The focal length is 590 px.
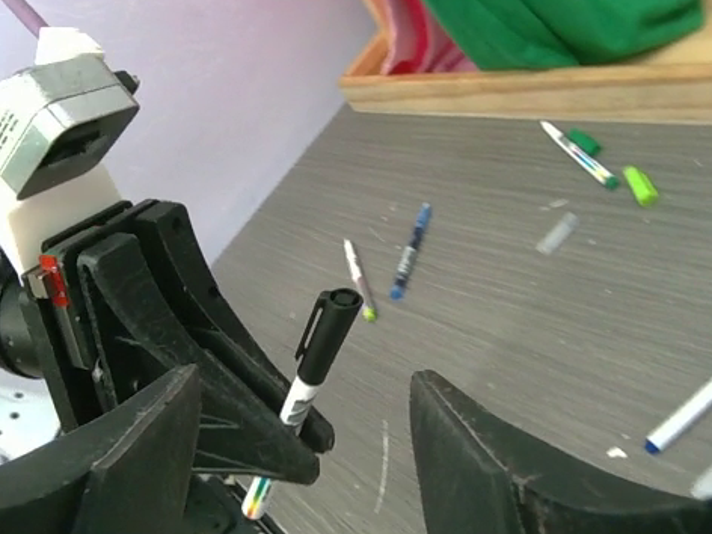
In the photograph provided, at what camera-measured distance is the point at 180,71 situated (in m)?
0.79

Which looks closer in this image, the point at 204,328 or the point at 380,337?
the point at 204,328

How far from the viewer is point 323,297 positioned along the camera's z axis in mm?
201

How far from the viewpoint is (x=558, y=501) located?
0.07 m

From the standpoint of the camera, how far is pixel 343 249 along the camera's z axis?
680 millimetres

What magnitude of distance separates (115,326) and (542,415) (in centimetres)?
32.5

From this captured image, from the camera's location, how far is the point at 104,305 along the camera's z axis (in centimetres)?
20.8

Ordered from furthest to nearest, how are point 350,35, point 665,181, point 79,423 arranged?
point 350,35
point 665,181
point 79,423

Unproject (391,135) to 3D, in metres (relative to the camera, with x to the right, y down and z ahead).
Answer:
(0.044, -0.167, 0.774)

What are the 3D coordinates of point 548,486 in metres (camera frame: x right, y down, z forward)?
(0.024, 0.028, 0.074)

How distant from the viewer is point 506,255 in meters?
0.55

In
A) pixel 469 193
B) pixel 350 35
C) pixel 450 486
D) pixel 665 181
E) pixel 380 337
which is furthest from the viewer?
pixel 350 35

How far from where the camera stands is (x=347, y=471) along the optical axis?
0.49 metres

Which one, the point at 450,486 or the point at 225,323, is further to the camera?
the point at 225,323

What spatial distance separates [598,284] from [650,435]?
0.13m

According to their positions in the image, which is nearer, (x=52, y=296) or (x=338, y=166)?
(x=52, y=296)

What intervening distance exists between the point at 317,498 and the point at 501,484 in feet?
1.46

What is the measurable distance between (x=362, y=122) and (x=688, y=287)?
0.50 meters

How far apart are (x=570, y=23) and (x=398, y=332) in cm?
31.7

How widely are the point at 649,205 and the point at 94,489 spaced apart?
1.662ft

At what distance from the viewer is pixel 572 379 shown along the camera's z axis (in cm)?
43.7

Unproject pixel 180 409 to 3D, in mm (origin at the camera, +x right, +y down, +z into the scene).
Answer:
(-38, 31, 125)

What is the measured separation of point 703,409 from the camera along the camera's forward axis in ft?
1.23
